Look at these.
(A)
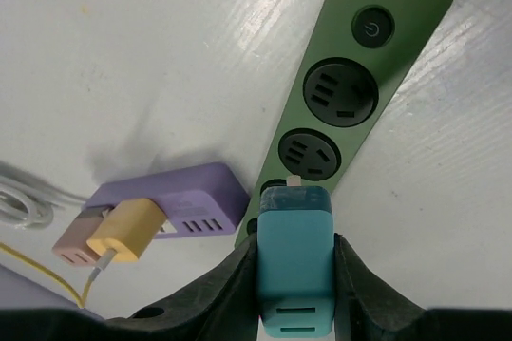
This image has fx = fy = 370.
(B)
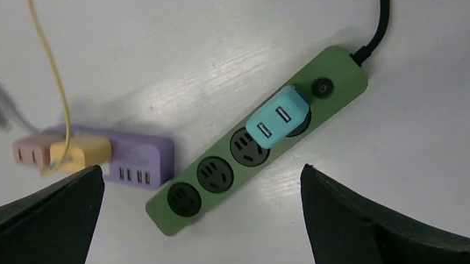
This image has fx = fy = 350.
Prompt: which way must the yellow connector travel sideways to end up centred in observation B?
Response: right

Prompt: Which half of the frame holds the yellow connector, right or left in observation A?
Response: left

